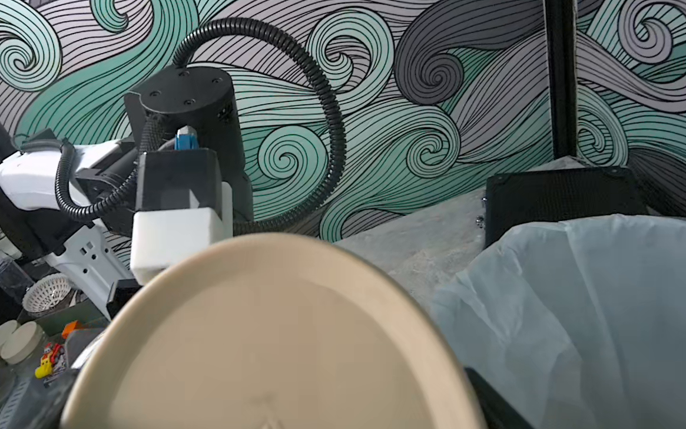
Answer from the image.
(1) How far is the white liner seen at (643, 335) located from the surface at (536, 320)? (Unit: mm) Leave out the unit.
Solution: 99
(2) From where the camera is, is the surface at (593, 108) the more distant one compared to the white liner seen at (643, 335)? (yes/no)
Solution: yes
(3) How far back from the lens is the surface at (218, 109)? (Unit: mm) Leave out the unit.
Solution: 220
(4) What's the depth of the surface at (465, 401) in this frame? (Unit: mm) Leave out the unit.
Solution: 80
